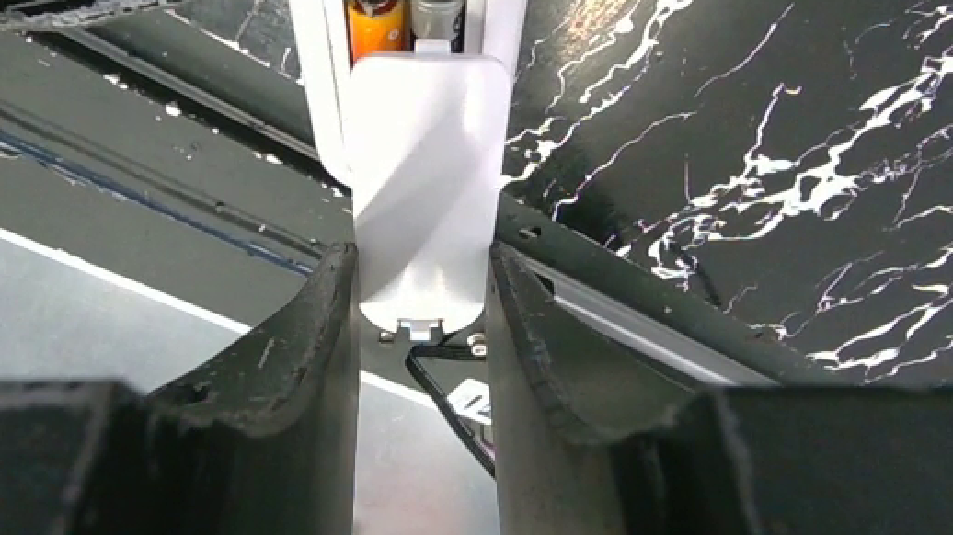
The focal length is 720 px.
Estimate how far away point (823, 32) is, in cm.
30.0
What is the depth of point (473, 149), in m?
0.131
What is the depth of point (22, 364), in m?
0.443
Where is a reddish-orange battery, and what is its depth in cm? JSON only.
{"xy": [379, 22], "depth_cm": 12.5}
